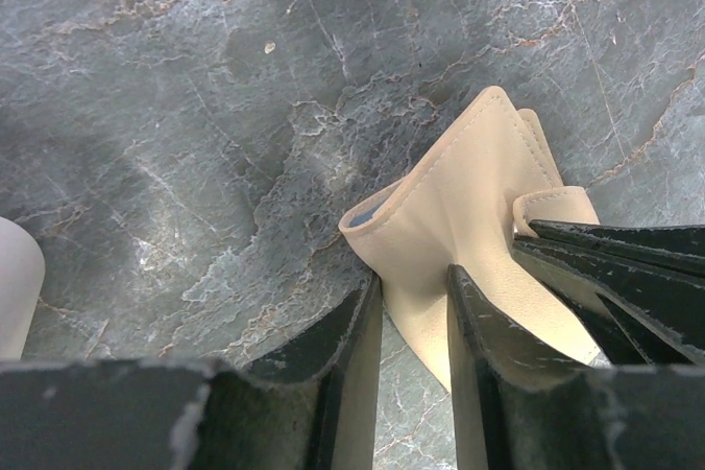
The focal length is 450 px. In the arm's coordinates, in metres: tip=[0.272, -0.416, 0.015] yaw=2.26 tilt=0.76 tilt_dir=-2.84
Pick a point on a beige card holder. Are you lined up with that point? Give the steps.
Beige card holder: pixel (482, 185)
Going straight down, the gripper lands at: (414, 277)
Gap right in the picture ≈ 0.021 m
Gap up in the picture ≈ 0.030 m
Picture right, in the arm's axes = (cos(yaw), sin(yaw)) = (cos(2.26), sin(2.26)) = (-0.636, 0.772)
Picture up, in the arm's axes = (-sin(yaw), cos(yaw)) = (-0.772, -0.636)
Move = gap right * picture right + gap up * picture up = 0.021 * (-0.636, 0.772) + 0.030 * (-0.772, -0.636) = (-0.037, -0.003) m
Goal = tip + move = (0.272, -0.416) + (-0.037, -0.003) = (0.235, -0.419) m
Length of the move = sqrt((-0.037)^2 + (-0.003)^2) = 0.037 m
Lined up (within 0.02 m)? 0.037 >= 0.02, so no
